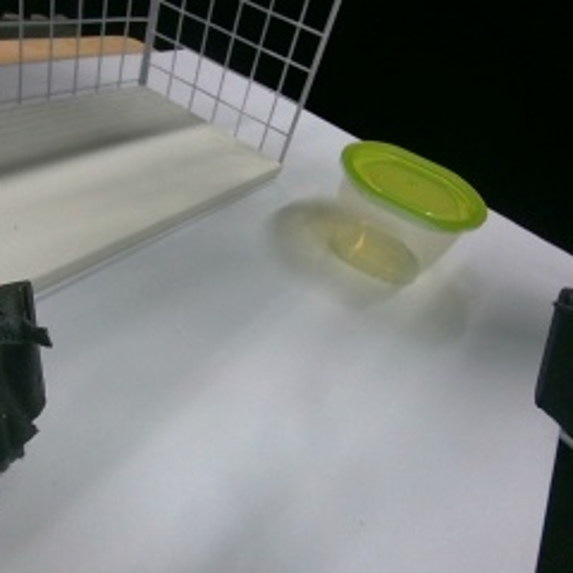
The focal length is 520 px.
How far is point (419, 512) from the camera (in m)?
0.22
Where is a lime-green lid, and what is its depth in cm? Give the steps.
Position in the image: (404, 182)
Endpoints: (341, 154), (484, 220)
Size in the image = sqrt((484 - 341)**2 + (220 - 154)**2) = 157 px
True size ~ 10.0 cm
Distance = focal length * true size / size in the image = 520 * 10.0 / 157 = 33.1 cm
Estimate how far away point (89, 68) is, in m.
0.48
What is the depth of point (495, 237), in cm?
46.5
